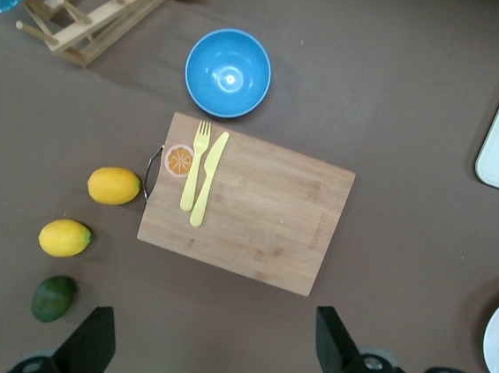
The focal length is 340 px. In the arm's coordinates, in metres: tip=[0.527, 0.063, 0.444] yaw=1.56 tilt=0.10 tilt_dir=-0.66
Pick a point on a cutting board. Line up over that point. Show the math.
Cutting board: pixel (276, 202)
Spot straight below the gripper: (246, 179)
Offset right in the picture: about 0.052 m
Offset up in the picture: about -0.041 m
Picture right, in the arm's axes = (cos(yaw), sin(yaw)) = (cos(1.56), sin(1.56)) = (0.011, 1.000)
Picture up, in the arm's axes = (-sin(yaw), cos(yaw)) = (-1.000, 0.011)
Move = offset right * picture right + offset up * picture up = 0.052 * (0.011, 1.000) + (-0.041) * (-1.000, 0.011) = (0.042, 0.052) m
Goal = tip + move = (0.527, 0.063) + (0.042, 0.052) = (0.569, 0.115) m
Distance to move = sqrt(0.042^2 + 0.052^2) = 0.067 m
Already lined up (within 0.02 m)? 0.067 >= 0.02, so no
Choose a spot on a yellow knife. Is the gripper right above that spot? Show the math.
Yellow knife: pixel (196, 218)
Spot straight below the gripper: (246, 179)
Offset right in the picture: about -0.088 m
Offset up in the picture: about -0.068 m
Picture right, in the arm's axes = (cos(yaw), sin(yaw)) = (cos(1.56), sin(1.56)) = (0.011, 1.000)
Picture up, in the arm's axes = (-sin(yaw), cos(yaw)) = (-1.000, 0.011)
Move = offset right * picture right + offset up * picture up = -0.088 * (0.011, 1.000) + (-0.068) * (-1.000, 0.011) = (0.067, -0.089) m
Goal = tip + move = (0.527, 0.063) + (0.067, -0.089) = (0.594, -0.026) m
Distance to move = sqrt(0.067^2 + (-0.089)^2) = 0.111 m
Lined up (within 0.02 m)? 0.111 >= 0.02, so no
